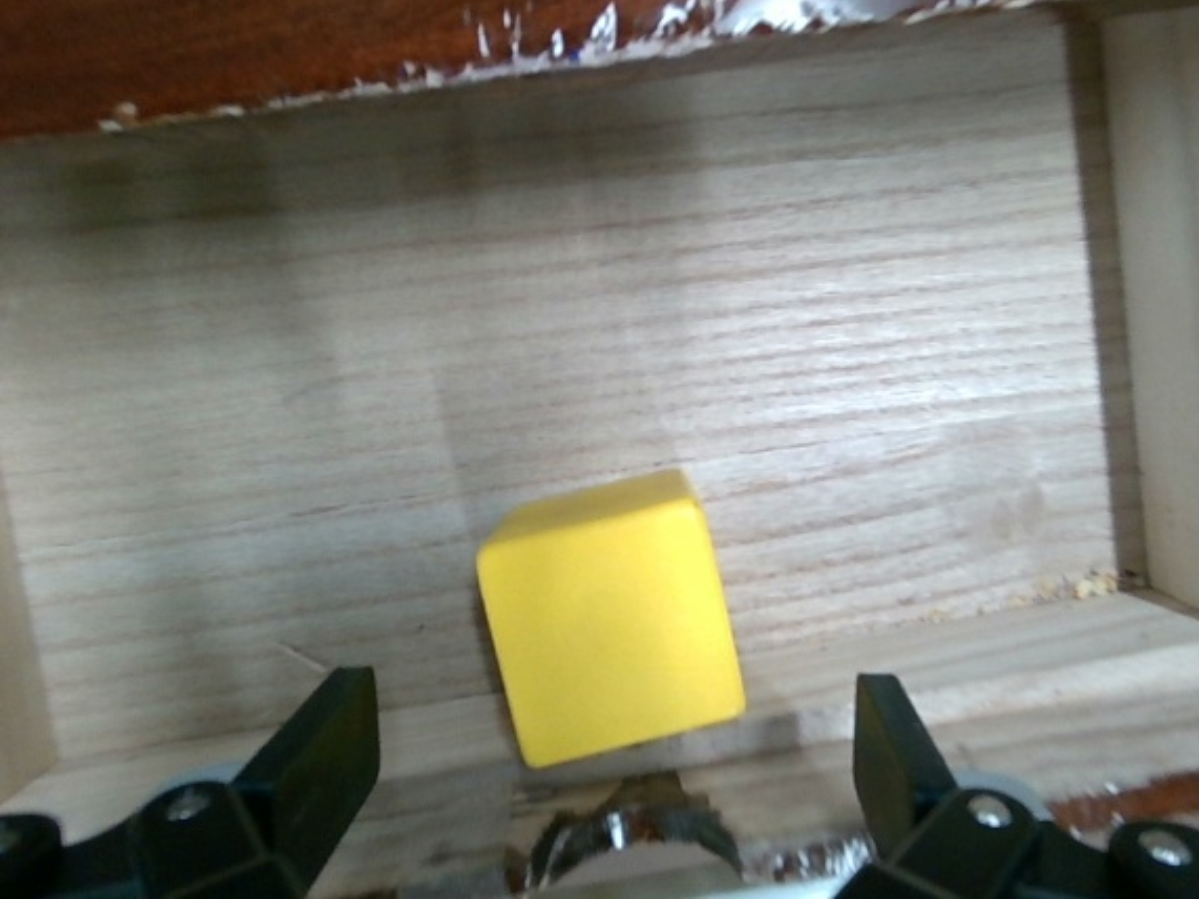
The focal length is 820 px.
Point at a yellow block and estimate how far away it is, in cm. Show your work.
Location: (599, 578)
Edges: (496, 645), (720, 589)
Apparent span = sqrt((720 - 496)^2 + (645 - 589)^2) = 231 px
True span ≈ 4.9 cm
Depth = focal length * true span / apparent span = 820 * 4.9 / 231 = 17.4 cm
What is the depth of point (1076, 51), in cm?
21.7
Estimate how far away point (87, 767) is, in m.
0.206
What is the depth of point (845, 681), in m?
0.202
